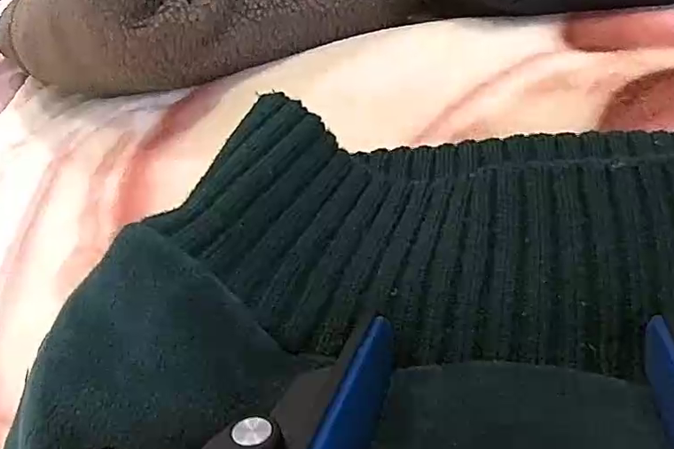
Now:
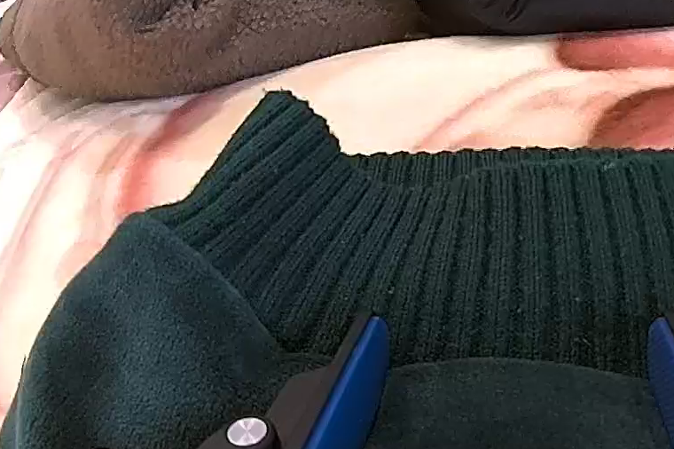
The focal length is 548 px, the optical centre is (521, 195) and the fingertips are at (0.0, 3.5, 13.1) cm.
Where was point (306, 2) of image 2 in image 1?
out of view
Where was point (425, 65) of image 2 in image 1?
[427, 49]
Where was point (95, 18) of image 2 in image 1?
[86, 16]
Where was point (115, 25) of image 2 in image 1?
[107, 22]
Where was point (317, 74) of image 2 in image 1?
[316, 63]
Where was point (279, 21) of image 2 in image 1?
[276, 9]
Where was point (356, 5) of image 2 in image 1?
out of view
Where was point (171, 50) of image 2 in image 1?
[165, 44]
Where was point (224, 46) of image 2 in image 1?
[220, 37]
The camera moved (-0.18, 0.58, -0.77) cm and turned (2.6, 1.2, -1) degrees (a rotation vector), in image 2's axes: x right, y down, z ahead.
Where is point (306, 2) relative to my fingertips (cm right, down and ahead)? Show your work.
Match in image 1: out of view, so can't triangulate
Estimated depth ≈ 28.8 cm
Right of the camera ≈ -12.6 cm
Down from the camera ≈ -11.3 cm
From the fingertips = (right, down, depth) − fingertips = (-12.6, -11.3, 28.8) − (0.0, 3.5, 13.1) = (-12.6, -14.8, 15.7) cm
Between the fingers? no
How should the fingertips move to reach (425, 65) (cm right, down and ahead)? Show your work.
Match in image 1: (427, 49)
Lens distortion: small
Corrected for the turn = (427, 49) rotated by (-2.6, -1.2, 1) degrees = (419, 73)
Parallax in y = 73 − 65 = 8 px, too small to triangulate
Estimated depth ≈ 27.3 cm
Right of the camera ≈ -4.9 cm
Down from the camera ≈ -6.7 cm
From the fingertips = (right, down, depth) − fingertips = (-4.9, -6.7, 27.3) − (0.0, 3.5, 13.1) = (-4.9, -10.2, 14.2) cm
Between the fingers? no
